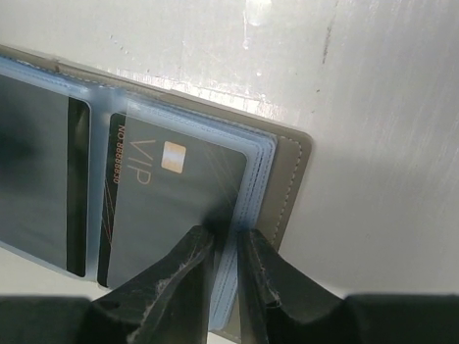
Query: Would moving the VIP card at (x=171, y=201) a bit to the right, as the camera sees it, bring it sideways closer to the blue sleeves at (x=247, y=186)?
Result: yes
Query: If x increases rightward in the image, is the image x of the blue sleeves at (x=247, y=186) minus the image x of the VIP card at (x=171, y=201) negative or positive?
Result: positive
